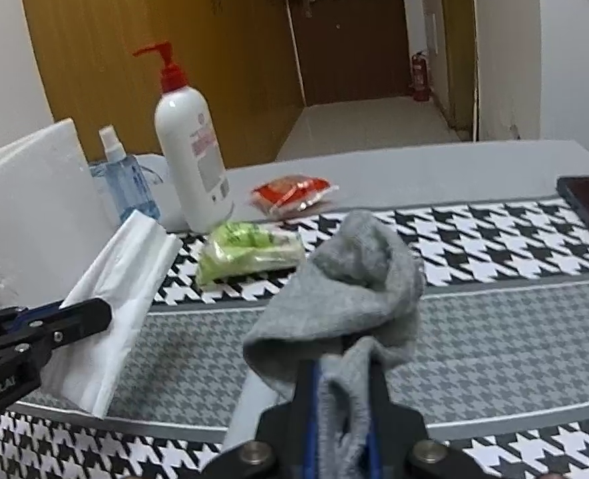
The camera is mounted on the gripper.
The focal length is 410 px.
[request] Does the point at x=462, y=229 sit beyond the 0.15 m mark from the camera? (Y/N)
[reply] Y
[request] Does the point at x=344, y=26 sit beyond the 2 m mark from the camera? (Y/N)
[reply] Y
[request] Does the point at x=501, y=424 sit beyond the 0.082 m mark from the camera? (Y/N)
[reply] Y
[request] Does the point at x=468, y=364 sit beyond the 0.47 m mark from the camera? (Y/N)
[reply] N
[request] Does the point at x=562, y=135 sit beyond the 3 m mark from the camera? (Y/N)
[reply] N
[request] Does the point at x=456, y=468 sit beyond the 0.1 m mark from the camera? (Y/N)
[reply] N
